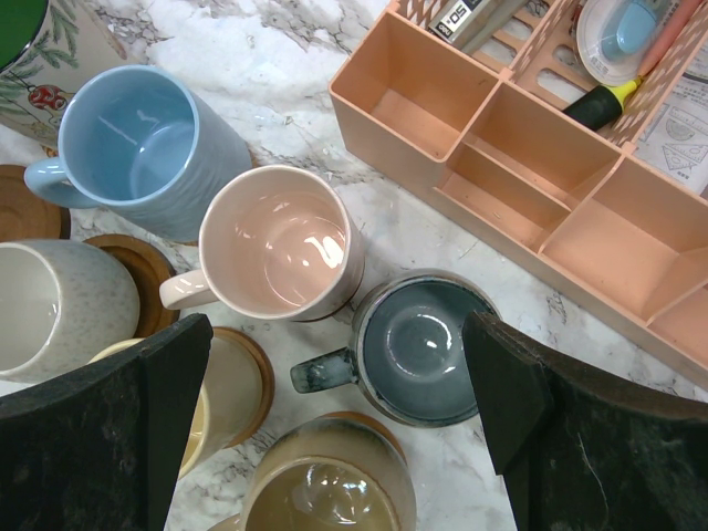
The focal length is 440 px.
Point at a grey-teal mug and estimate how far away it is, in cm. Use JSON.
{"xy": [404, 353], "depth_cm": 25.1}
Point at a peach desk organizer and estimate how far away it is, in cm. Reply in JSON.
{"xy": [645, 254], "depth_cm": 29.1}
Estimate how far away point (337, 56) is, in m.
0.356
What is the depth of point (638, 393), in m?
0.078
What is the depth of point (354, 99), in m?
0.299
